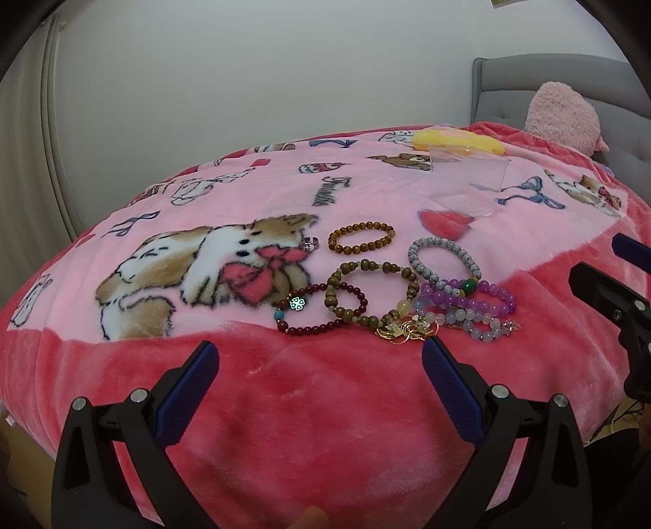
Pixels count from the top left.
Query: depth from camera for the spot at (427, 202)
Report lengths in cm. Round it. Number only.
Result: 30
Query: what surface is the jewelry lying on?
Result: It's on a bed covered with a pink and red blanket with a cartoon dog print.
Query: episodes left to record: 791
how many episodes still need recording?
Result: 791 episodes
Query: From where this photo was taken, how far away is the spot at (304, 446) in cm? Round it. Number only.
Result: 11
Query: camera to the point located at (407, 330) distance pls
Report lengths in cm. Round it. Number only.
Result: 16
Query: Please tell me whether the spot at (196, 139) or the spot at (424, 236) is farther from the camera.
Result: spot at (196, 139)
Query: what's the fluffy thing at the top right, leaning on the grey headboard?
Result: It looks like a fuzzy pink pillow or plush.
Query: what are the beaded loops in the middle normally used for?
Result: They're bracelets, worn around the wrist as jewelry.
